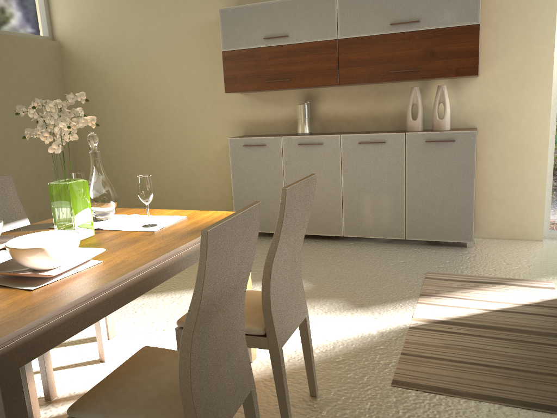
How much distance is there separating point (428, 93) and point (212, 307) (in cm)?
370

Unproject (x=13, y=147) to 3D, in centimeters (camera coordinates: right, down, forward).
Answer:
(-289, -67, 525)

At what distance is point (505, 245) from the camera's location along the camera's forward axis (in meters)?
4.23

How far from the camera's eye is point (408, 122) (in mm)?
4301

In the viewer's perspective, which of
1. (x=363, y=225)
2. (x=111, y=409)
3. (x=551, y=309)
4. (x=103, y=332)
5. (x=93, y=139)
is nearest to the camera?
(x=111, y=409)

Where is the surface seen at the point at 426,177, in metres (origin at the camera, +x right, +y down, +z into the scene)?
(1.30, -0.27, 4.22)

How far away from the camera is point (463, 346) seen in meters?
2.55

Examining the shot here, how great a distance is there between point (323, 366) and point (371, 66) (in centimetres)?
275

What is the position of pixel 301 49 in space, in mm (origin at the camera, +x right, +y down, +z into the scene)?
(205, -1453, 4390)

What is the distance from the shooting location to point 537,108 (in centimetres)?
409

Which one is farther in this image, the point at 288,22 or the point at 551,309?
the point at 288,22

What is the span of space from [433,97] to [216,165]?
7.80 feet

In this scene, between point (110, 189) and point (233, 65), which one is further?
point (233, 65)

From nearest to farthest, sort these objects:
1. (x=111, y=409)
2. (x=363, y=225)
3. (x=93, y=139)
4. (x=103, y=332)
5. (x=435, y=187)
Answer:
(x=111, y=409) → (x=93, y=139) → (x=103, y=332) → (x=435, y=187) → (x=363, y=225)

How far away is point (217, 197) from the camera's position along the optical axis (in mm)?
5444

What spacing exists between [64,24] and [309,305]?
4.68 m

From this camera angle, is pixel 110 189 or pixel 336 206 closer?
pixel 110 189

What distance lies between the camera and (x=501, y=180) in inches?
170

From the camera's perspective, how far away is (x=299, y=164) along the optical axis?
463 centimetres

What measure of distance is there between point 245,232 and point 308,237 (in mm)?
3488

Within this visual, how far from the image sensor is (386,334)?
2.73m

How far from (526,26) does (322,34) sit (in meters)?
1.69

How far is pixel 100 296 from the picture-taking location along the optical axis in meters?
1.47
